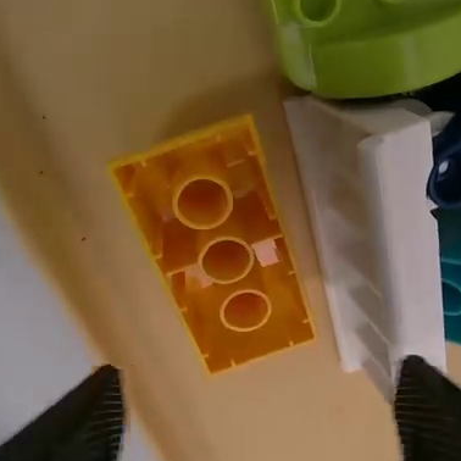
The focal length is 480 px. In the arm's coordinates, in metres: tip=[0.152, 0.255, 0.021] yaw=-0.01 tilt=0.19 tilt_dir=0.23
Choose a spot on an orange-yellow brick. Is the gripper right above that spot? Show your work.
Orange-yellow brick: pixel (226, 262)
Where the gripper would land: (237, 298)
Error right in the image ≈ -0.002 m
Error up in the image ≈ 0.010 m
Image right, in the arm's axes = (cos(yaw), sin(yaw)) = (cos(-0.01), sin(-0.01)) = (1.000, -0.010)
Image up, in the arm's axes = (-sin(yaw), cos(yaw)) = (0.010, 1.000)
Move = error right × image right + error up × image up = -0.002 × (1.000, -0.010) + 0.010 × (0.010, 1.000) = (-0.002, 0.010) m
Goal = tip + move = (0.152, 0.255) + (-0.002, 0.010) = (0.150, 0.265) m
Length of the move = √((-0.002)² + 0.010²) = 0.010 m
Lined up (within 0.02 m)? 0.010 < 0.02, so yes
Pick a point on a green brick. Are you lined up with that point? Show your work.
Green brick: pixel (382, 3)
Where the gripper would land: (237, 298)
Error right in the image ≈ 0.030 m
Error up in the image ≈ 0.070 m
Image right, in the arm's axes = (cos(yaw), sin(yaw)) = (cos(-0.01), sin(-0.01)) = (1.000, -0.010)
Image up, in the arm's axes = (-sin(yaw), cos(yaw)) = (0.010, 1.000)
Move = error right × image right + error up × image up = 0.030 × (1.000, -0.010) + 0.070 × (0.010, 1.000) = (0.031, 0.070) m
Goal = tip + move = (0.152, 0.255) + (0.031, 0.070) = (0.183, 0.325) m
Length of the move = √(0.031² + 0.070²) = 0.077 m
Lined up (within 0.02 m)? 0.077 ≥ 0.02, so no
